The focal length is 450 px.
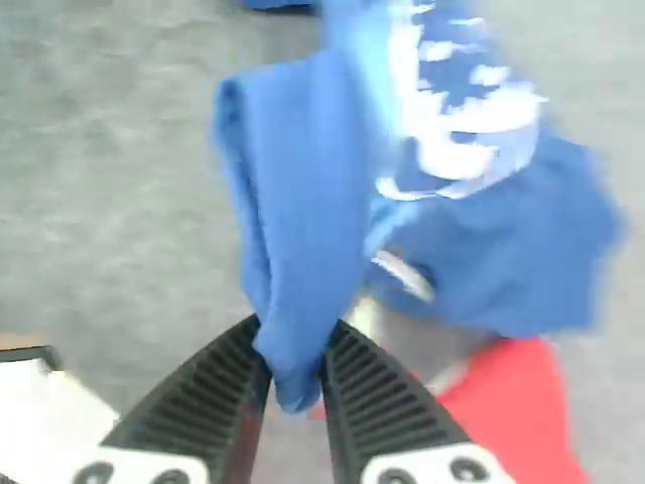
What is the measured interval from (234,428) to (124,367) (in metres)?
0.197

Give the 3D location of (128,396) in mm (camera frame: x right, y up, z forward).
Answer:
(-115, -87, 258)

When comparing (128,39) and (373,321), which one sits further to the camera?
(373,321)

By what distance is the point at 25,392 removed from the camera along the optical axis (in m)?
0.230

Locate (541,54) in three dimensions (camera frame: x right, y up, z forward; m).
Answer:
(0.136, 0.122, 0.297)

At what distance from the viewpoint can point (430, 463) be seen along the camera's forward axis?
0.244 ft

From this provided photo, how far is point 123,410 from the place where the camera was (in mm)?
260

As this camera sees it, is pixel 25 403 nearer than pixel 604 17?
Yes

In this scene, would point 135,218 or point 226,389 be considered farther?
point 135,218

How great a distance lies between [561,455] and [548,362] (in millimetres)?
67

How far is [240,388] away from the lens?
0.322 feet

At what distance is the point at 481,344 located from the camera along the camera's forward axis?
33.0cm

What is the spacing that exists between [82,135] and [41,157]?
0.86 inches

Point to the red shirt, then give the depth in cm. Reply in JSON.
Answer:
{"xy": [505, 413], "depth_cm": 29.4}

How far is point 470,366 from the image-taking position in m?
0.328

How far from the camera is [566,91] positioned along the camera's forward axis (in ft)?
1.014

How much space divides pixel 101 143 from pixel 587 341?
370 mm

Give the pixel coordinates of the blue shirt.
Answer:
(302,193)

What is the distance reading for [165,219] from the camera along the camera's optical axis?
24.8 cm
